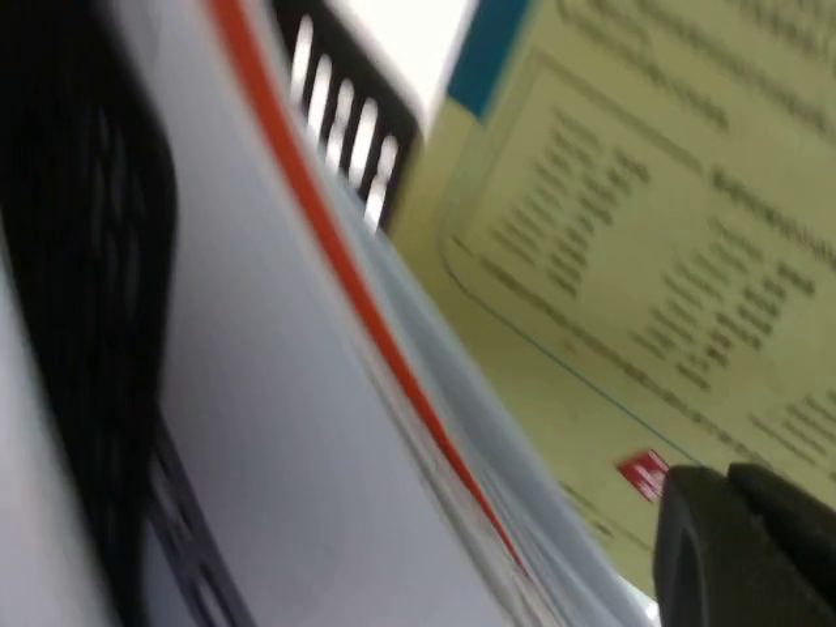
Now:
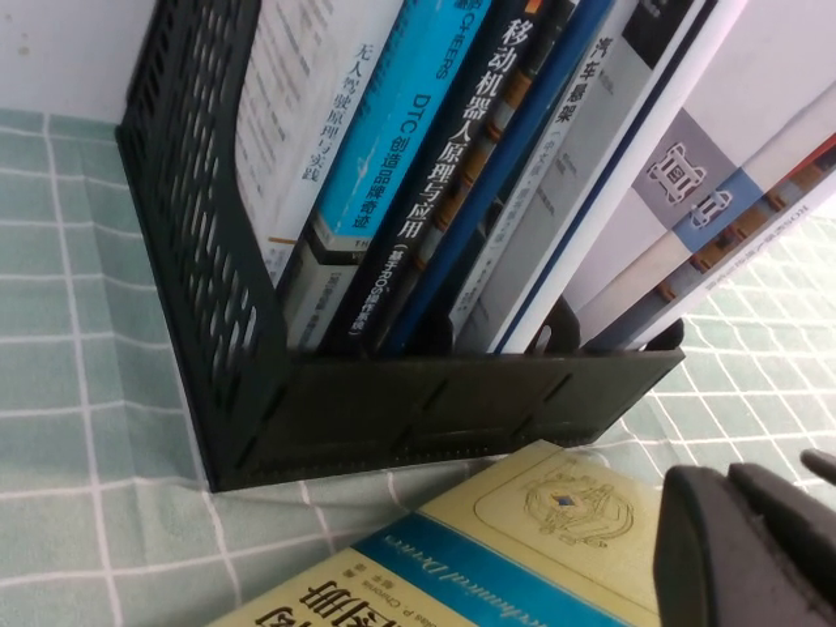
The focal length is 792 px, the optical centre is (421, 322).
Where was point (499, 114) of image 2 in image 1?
out of view
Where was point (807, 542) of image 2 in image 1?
on the gripper
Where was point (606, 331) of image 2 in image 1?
out of view
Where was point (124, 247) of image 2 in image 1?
out of view
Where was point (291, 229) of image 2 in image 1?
out of view
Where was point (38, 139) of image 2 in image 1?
out of view
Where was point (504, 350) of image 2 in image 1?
out of view
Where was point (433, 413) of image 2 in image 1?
out of view
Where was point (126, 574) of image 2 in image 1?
out of view
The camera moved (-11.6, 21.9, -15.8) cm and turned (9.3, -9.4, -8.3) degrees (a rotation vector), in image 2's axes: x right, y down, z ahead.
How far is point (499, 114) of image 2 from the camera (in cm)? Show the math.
In image 1: out of view, so can't triangulate
Estimated depth ≈ 28.1 cm
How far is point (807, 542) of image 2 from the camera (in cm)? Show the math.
In image 1: it moves with the camera, so can't triangulate
Estimated depth ≈ 9.2 cm
